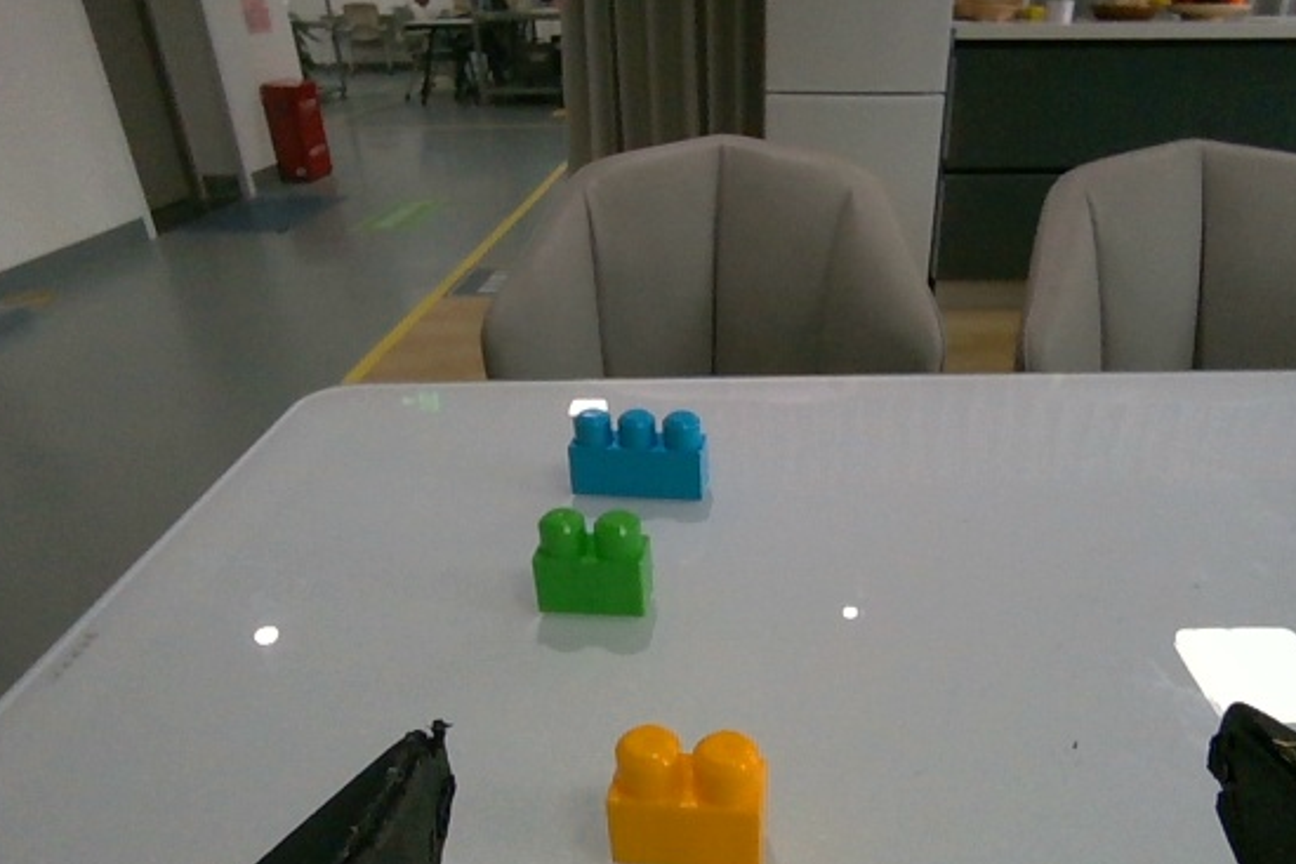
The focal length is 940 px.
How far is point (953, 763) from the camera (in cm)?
45.0
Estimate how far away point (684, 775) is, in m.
0.378
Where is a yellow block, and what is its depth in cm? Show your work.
Location: (689, 801)
Opposite edges: (608, 795), (763, 805)
Span in pixels = √((763 - 608)² + (805 - 795)²) = 155 px
Real span ≈ 6.3 cm
Distance = focal length · real span / span in pixels = 940 · 6.3 / 155 = 38.2 cm
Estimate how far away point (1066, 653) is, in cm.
52.4
